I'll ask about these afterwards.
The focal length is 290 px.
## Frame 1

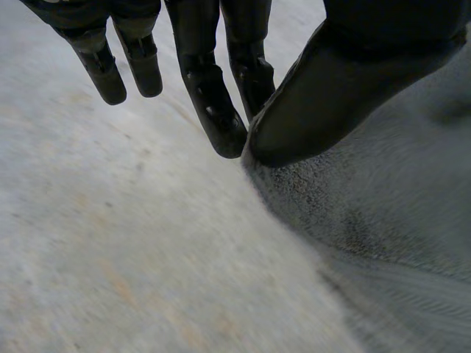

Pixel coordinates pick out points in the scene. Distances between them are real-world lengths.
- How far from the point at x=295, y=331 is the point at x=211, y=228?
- Approx. 24.4 centimeters
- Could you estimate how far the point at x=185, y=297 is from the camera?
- Approx. 52.9 centimeters
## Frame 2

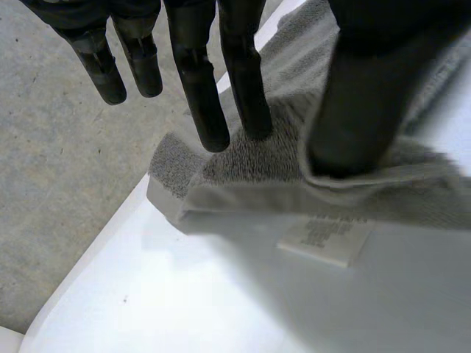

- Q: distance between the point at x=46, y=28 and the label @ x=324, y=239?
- Approx. 62.0 centimeters
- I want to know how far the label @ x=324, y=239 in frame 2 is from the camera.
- Approx. 13.5 centimeters
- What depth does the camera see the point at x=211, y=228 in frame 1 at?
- Approx. 58.5 centimeters
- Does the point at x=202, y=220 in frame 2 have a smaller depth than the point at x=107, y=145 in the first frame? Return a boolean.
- True
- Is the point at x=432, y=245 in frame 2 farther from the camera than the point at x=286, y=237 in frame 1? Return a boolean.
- False
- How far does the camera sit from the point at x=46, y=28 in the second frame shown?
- Approx. 51.8 centimeters
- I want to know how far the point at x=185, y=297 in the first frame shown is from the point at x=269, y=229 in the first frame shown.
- Approx. 20.7 centimeters
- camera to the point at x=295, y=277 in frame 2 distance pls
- Approx. 13.3 centimeters
